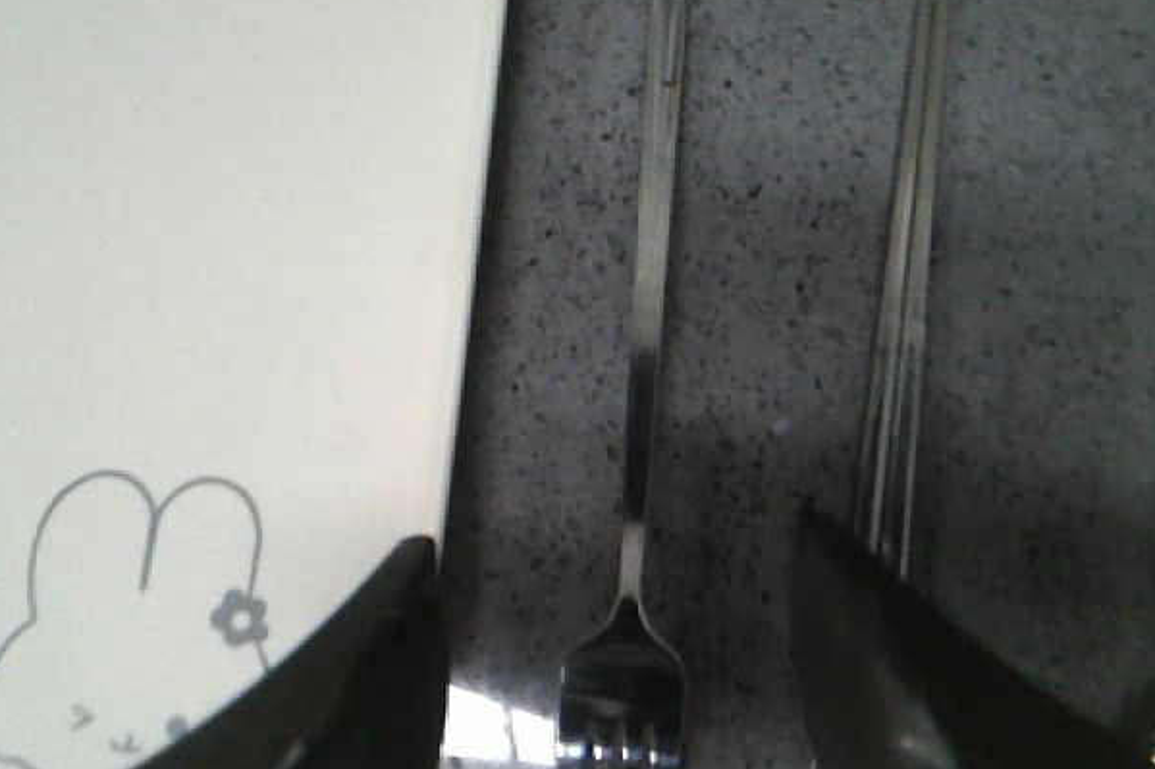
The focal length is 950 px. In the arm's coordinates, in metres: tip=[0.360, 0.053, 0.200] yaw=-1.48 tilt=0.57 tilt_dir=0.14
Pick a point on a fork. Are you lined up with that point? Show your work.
Fork: pixel (621, 677)
Going straight down, the gripper lands at: (636, 573)
Error right in the image ≈ -0.003 m
Error up in the image ≈ -0.019 m
Image right, in the arm's axes = (cos(yaw), sin(yaw)) = (cos(-1.48), sin(-1.48)) = (0.091, -0.996)
Image up, in the arm's axes = (-sin(yaw), cos(yaw)) = (0.996, 0.091)
Move = error right × image right + error up × image up = -0.003 × (0.091, -0.996) + (-0.019) × (0.996, 0.091) = (-0.019, 0.001) m
Target = tip + move = (0.360, 0.053) + (-0.019, 0.001) = (0.341, 0.054) m
Length of the move = √((-0.019)² + 0.001²) = 0.019 m
Lined up (within 0.02 m)? 0.019 < 0.02, so yes
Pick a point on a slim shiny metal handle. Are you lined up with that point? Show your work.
Slim shiny metal handle: pixel (670, 10)
Going straight down, the gripper lands at: (636, 573)
Error right in the image ≈ 0.011 m
Error up in the image ≈ 0.127 m
Image right, in the arm's axes = (cos(yaw), sin(yaw)) = (cos(-1.48), sin(-1.48)) = (0.091, -0.996)
Image up, in the arm's axes = (-sin(yaw), cos(yaw)) = (0.996, 0.091)
Move = error right × image right + error up × image up = 0.011 × (0.091, -0.996) + 0.127 × (0.996, 0.091) = (0.127, 0.001) m
Target = tip + move = (0.360, 0.053) + (0.127, 0.001) = (0.487, 0.054) m
Length of the move = √(0.127² + 0.001²) = 0.127 m
Lined up (within 0.02 m)? 0.127 ≥ 0.02, so no
